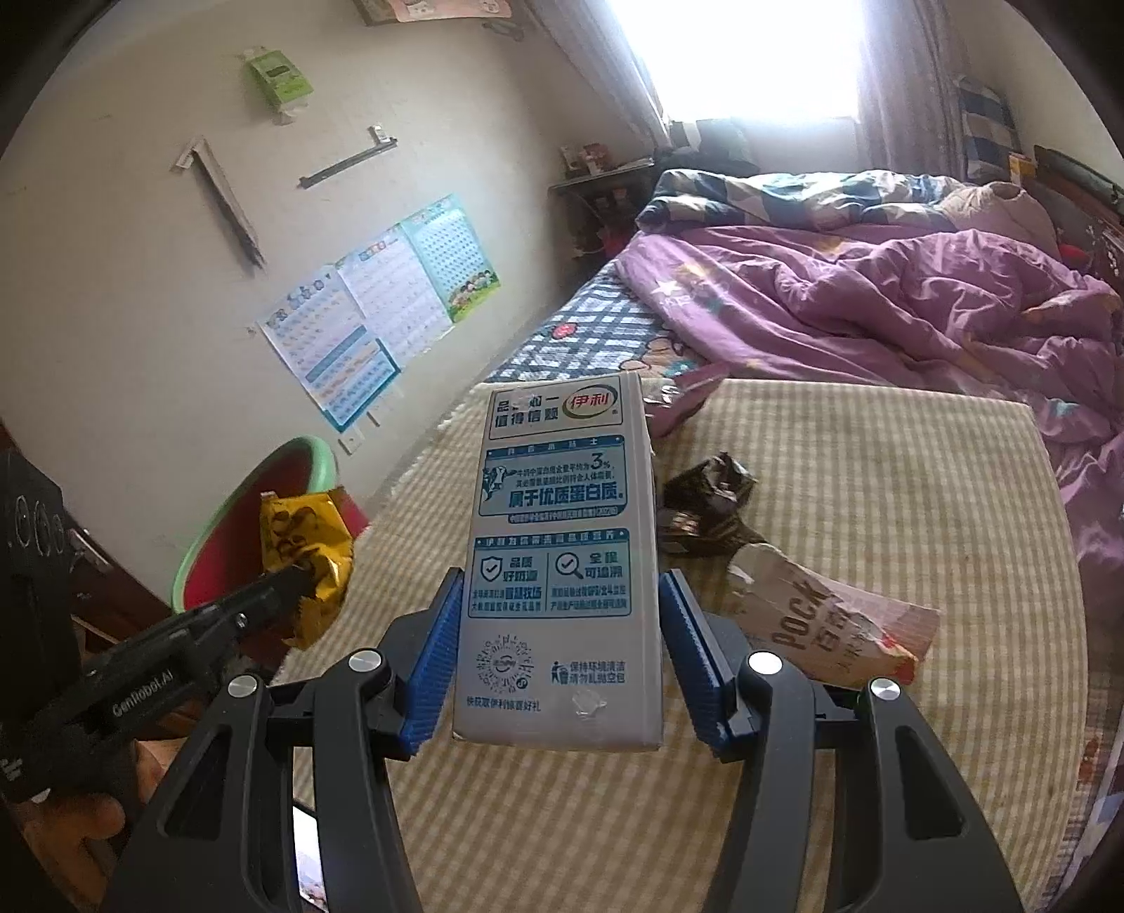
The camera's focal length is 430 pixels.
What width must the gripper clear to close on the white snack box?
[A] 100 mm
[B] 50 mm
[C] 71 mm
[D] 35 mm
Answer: B
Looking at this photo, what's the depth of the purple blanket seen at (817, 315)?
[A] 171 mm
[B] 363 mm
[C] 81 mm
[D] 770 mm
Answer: D
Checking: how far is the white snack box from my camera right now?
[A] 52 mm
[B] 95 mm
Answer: B
